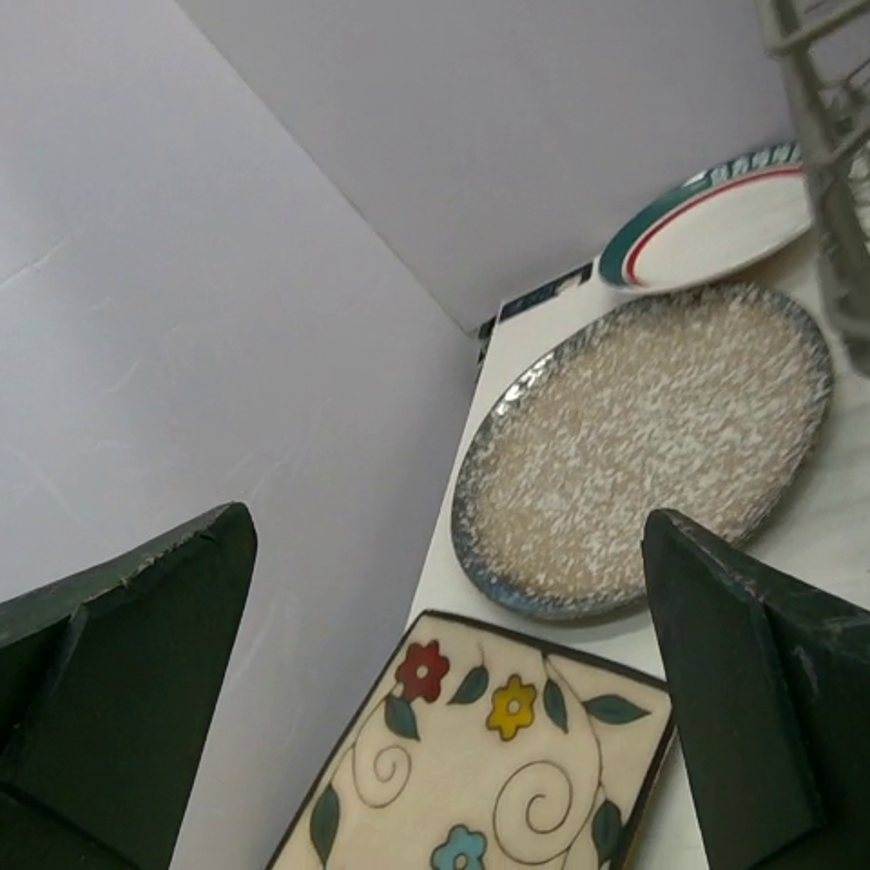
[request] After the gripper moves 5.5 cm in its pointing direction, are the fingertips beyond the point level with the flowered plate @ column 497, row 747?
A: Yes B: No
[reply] A
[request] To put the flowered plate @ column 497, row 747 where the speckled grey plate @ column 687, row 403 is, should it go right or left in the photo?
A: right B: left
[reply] A
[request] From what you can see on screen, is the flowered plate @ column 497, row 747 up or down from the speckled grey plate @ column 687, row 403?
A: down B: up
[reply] A
